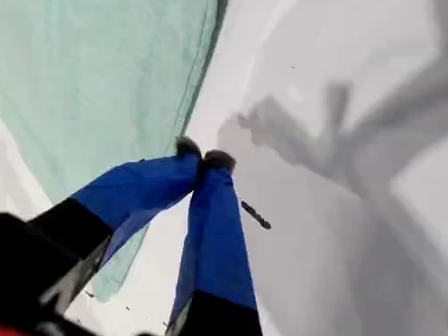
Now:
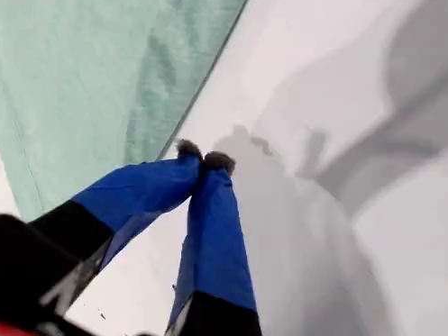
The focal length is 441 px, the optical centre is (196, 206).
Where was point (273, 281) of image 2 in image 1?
[301, 239]
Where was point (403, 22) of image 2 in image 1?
out of view
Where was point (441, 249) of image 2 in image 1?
out of view
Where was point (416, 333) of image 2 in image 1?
out of view
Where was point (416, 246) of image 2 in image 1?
[435, 144]
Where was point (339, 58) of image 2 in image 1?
out of view
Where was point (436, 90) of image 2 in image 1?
out of view
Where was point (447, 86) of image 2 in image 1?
out of view
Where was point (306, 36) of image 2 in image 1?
out of view
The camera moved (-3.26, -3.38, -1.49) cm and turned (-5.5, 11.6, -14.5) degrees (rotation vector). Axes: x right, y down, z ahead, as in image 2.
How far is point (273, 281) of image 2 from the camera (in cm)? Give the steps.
In image 1: (301, 239)
Lens distortion: small
Without the rotation = (301, 239) rotated by (5.5, -11.6, 14.5) degrees = (204, 210)
Shift in y = 210 - 281 = -71 px
Pixels from centre = 210 - 206 = 4 px
Depth = (focal length × move down - pixels from centre × move ahead) / shift = (441 × (-3.38) - 4 × (-1.49)) / (-71) = (-1490.58 - (-5.96)) / (-71) = -1484.62 / (-71) = 20.9 cm
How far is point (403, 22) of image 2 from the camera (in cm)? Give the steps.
In image 1: out of view, so can't triangulate
Depth ≈ 17.1 cm
